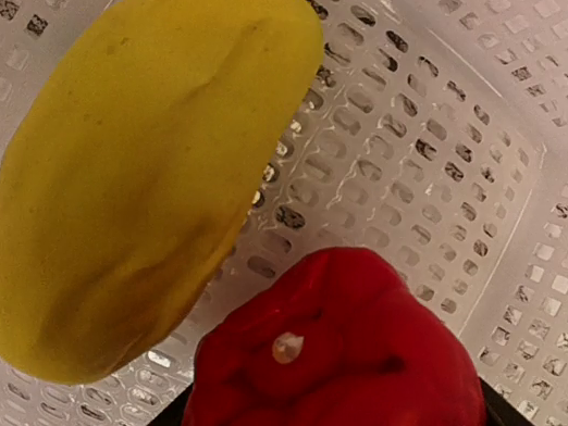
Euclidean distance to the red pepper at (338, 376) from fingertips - 3.1 centimeters
